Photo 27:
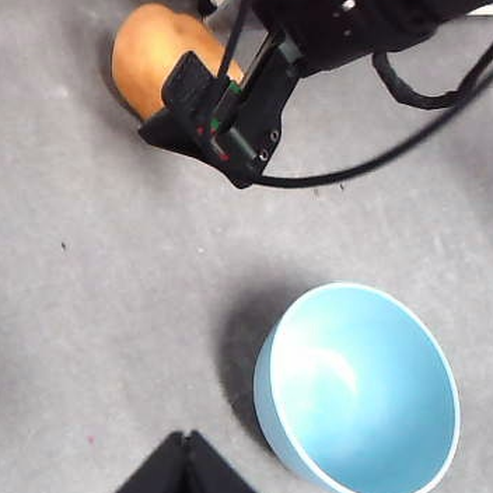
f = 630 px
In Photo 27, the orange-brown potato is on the left.
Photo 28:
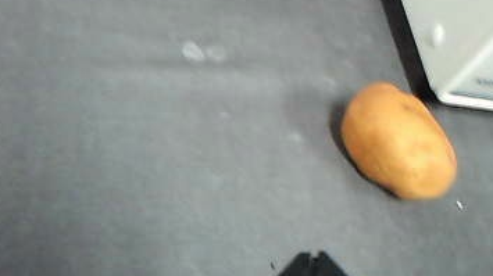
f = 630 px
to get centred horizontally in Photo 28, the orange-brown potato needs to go left.
